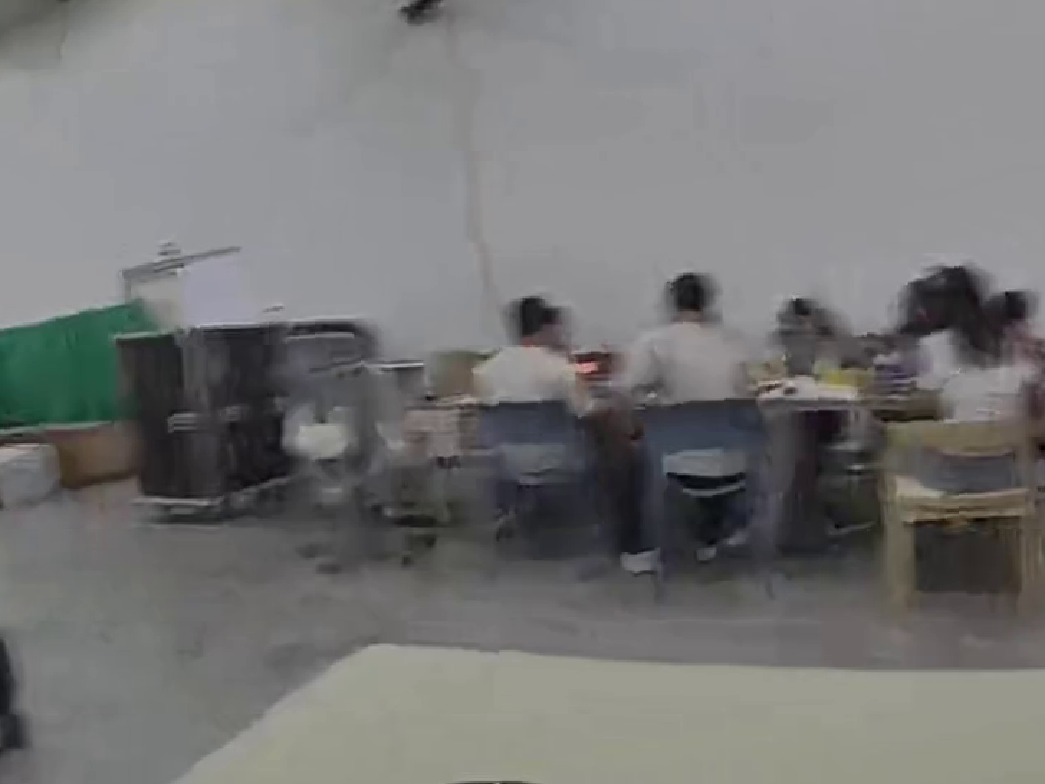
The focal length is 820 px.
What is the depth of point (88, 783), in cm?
197.0
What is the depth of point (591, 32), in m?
5.773
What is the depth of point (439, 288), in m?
6.571
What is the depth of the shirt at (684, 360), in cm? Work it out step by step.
Real size ≈ 48.1 cm
Opposite edges: (625, 363), (745, 358)
Size in the image = √((745 - 625)² + (363 - 358)²) = 120 px
Depth = focal length · real size / size in the image = 820 · 48.1 / 120 = 328.7 cm
